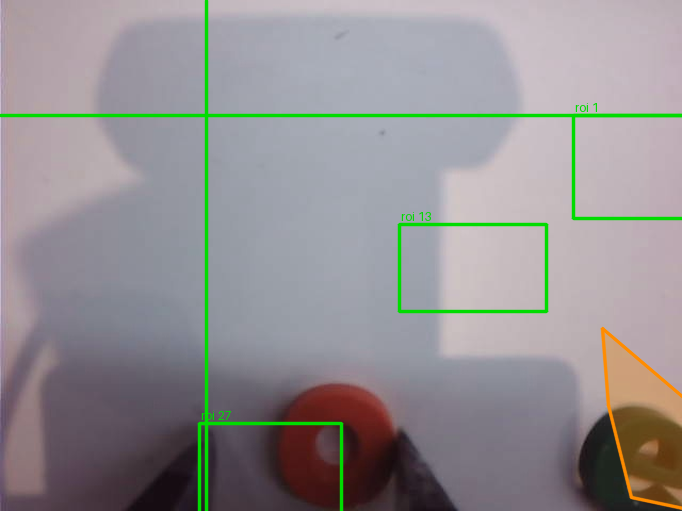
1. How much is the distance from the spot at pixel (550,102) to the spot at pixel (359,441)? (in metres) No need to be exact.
around 0.08 metres
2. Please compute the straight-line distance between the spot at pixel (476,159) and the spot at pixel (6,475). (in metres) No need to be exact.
around 0.12 metres
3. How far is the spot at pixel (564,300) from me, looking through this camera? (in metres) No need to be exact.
around 0.10 metres
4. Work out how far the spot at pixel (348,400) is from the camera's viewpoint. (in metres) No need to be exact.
around 0.10 metres
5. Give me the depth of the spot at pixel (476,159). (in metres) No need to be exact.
around 0.10 metres
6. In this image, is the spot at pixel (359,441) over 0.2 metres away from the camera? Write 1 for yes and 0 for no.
0
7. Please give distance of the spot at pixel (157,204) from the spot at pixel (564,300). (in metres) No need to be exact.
around 0.08 metres
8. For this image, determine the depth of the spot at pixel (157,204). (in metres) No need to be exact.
around 0.10 metres
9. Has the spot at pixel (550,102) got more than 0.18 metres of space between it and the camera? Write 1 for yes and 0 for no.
0
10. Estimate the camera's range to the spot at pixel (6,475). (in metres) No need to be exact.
around 0.10 metres
